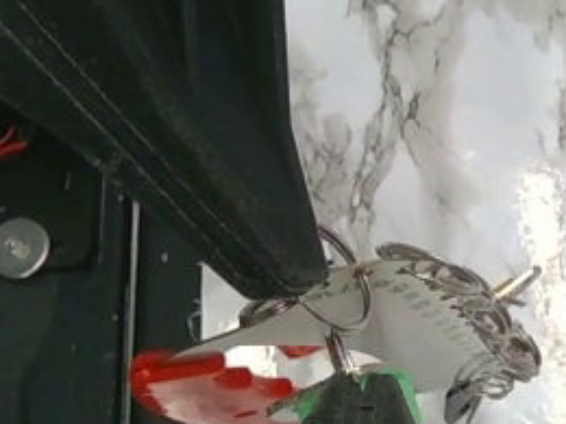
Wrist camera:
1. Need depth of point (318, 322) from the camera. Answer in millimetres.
158 millimetres from the camera.
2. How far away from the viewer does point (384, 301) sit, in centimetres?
Point (384, 301) sits about 15.7 centimetres away.
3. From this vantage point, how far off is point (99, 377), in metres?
Depth: 0.397 metres.
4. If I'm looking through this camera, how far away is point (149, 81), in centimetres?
That's 12.6 centimetres.
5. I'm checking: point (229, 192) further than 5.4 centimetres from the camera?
Yes
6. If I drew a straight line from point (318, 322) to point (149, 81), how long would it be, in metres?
About 0.057 metres apart.
